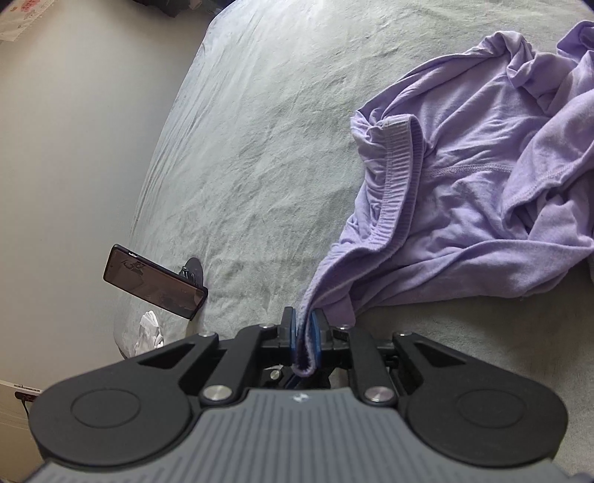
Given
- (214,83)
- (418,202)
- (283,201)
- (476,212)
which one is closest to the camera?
(476,212)

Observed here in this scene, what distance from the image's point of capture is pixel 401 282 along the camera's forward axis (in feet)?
0.60

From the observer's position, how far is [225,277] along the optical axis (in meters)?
0.36

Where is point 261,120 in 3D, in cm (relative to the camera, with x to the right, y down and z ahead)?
(-5.9, -20.0, 40.3)

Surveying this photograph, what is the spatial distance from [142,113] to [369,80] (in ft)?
5.74

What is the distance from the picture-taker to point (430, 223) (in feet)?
0.58

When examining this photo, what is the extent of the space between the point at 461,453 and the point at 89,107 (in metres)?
1.95

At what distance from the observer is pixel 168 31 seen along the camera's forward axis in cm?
149.9

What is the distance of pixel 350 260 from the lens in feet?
0.51

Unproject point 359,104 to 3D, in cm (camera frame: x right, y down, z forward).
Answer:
(6.5, -15.1, 26.0)

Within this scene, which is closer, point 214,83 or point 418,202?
point 418,202

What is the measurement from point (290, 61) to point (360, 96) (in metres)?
0.21

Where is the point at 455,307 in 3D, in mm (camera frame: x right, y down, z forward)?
(103, 40, 158)

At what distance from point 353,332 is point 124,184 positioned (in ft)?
5.57

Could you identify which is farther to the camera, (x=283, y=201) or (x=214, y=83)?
(x=214, y=83)

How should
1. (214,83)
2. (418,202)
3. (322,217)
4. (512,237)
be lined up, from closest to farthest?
(512,237) < (418,202) < (322,217) < (214,83)

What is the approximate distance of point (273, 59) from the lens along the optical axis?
442 millimetres

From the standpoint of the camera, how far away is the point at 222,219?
1.317ft

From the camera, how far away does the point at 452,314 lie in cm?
15.9

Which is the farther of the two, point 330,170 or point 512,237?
point 330,170

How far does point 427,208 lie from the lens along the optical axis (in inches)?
7.01

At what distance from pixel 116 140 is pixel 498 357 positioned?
1.86 meters

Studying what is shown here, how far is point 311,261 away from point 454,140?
0.17 m
